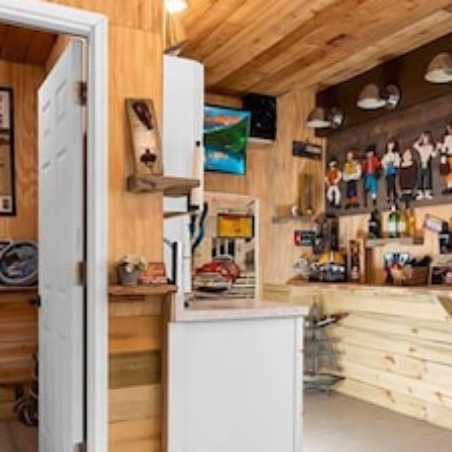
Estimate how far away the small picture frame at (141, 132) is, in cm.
221.1
